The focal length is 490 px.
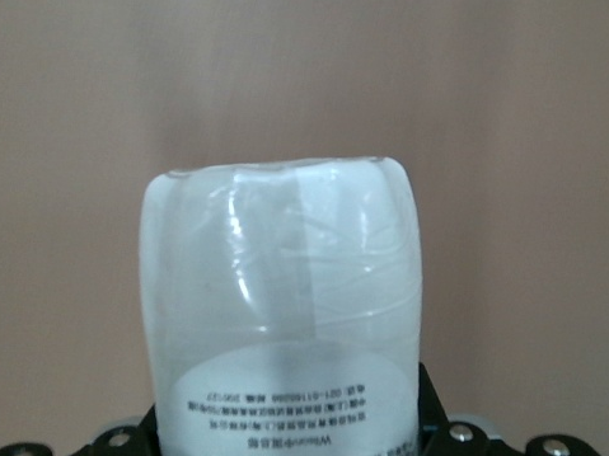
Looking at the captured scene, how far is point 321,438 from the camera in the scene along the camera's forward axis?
4.05 inches

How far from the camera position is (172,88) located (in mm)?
192

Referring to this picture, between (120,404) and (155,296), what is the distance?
0.130 meters

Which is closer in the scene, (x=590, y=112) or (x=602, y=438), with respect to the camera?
(x=590, y=112)

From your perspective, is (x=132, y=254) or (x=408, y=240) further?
(x=132, y=254)

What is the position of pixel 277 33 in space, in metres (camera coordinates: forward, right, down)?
(0.189, -0.010, -0.076)

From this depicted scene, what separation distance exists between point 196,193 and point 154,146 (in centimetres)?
10.0

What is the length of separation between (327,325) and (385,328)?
0.014 meters

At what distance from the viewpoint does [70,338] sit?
0.692 feet

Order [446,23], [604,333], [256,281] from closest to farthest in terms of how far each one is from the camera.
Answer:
[256,281] < [446,23] < [604,333]

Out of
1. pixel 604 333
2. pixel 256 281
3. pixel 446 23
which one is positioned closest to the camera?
pixel 256 281

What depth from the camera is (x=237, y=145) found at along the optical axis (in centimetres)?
19.7

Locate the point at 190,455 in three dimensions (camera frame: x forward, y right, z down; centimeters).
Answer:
(10.7, -2.4, 4.8)

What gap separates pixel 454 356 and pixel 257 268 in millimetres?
148

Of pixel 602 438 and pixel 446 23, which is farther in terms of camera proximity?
pixel 602 438

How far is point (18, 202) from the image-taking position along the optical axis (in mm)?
199

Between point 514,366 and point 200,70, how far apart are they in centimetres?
18.8

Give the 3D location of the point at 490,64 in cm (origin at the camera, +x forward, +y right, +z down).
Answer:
(19.5, 7.6, -6.8)

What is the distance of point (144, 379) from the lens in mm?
216

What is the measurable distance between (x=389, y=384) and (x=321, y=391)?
1.7cm

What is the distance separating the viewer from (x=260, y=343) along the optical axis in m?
0.104

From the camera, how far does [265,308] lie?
105 mm

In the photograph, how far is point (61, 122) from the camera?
0.193m
